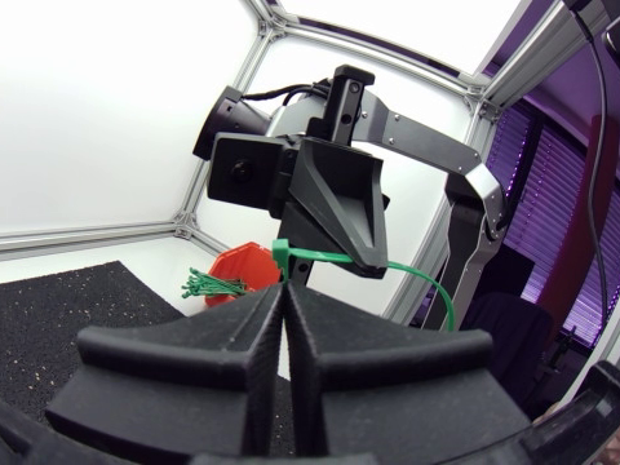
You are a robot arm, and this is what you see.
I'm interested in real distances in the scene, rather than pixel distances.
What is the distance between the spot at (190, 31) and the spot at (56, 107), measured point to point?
roughly 38.4 centimetres
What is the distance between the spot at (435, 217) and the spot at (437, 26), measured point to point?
roughly 49.0 centimetres
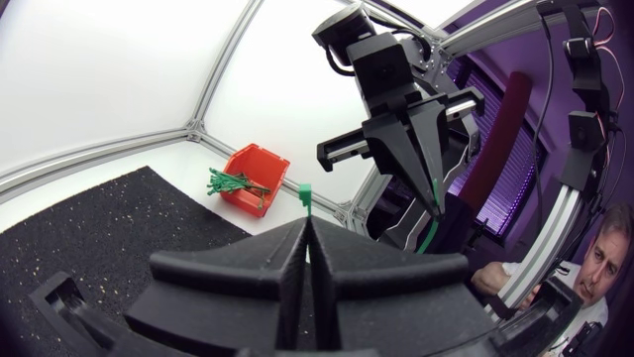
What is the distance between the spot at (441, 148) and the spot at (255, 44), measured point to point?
roughly 78.9 centimetres
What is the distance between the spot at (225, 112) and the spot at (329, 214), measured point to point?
roughly 55.6 centimetres
